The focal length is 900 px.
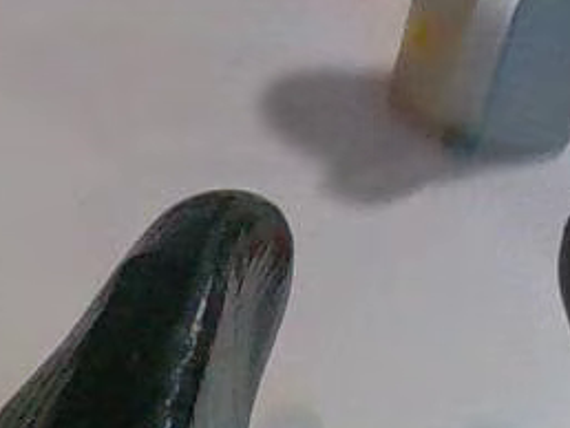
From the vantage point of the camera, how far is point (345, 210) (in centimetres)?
26.2

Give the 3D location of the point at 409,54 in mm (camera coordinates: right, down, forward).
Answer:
(45, -57, 315)

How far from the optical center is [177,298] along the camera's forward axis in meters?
0.074

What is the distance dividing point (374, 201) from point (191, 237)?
189mm

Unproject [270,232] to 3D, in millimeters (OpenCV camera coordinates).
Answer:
(-1, 2, 95)

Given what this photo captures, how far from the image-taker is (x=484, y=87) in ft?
0.945

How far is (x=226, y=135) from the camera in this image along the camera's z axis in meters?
0.294

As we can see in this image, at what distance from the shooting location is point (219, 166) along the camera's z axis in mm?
277

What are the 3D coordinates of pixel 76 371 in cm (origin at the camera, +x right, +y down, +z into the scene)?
(-1.5, 1.2, 6.9)

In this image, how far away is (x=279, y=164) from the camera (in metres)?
0.282

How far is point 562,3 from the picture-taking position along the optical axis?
27.4 cm

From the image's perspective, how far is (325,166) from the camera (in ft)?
0.932

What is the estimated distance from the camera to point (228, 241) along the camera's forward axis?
8.3 centimetres
